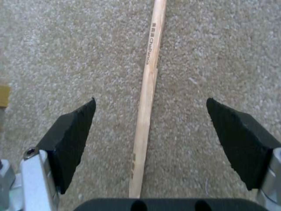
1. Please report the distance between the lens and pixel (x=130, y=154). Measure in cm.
About 14.3cm
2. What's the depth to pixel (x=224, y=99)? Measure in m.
About 0.126m
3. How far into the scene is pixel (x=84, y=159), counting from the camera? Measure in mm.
About 155mm
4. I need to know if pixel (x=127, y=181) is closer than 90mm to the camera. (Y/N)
N
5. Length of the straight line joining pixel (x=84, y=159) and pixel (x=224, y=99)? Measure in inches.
About 5.8in
